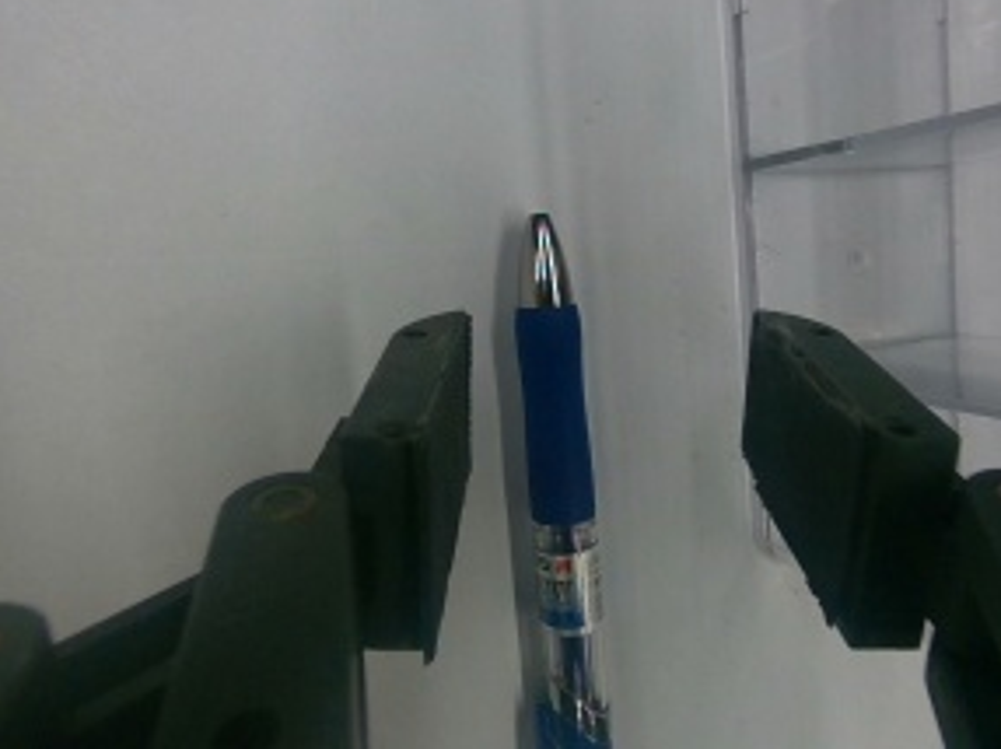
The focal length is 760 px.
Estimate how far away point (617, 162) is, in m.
0.148
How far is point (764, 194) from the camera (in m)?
0.160
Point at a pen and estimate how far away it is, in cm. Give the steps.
Location: (551, 337)
Opposite edges: (531, 483), (590, 479)
Size in the image = sqrt((590 - 531)^2 + (483 - 479)^2) = 59 px
Real size ≈ 1.1 cm
Distance = focal length * real size / size in the image = 760 * 1.1 / 59 = 14.2 cm
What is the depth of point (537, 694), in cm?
14.9
